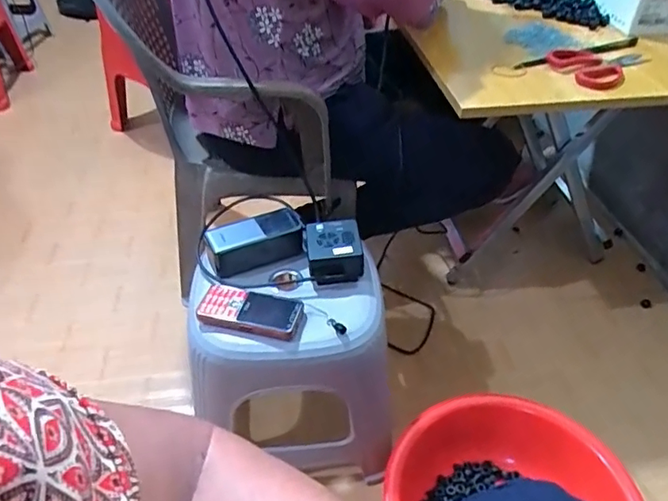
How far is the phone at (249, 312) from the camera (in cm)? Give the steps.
Opposite edges: (199, 303), (299, 324)
Actual size across the line of sight ≈ 12.9 cm
Apparent size = sqrt((299 - 199)^2 + (324 - 303)^2) = 102 px
Focal length ≈ 540 px
Distance = focal length * actual size / apparent size = 540 * 12.9 / 102 = 68.3 cm
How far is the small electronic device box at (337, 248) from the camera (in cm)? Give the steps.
Opposite edges: (334, 220), (334, 283)
Actual size across the line of sight ≈ 8.8 cm
Apparent size = 283 - 220 = 63 px
Distance = focal length * actual size / apparent size = 540 * 8.8 / 63 = 75.4 cm
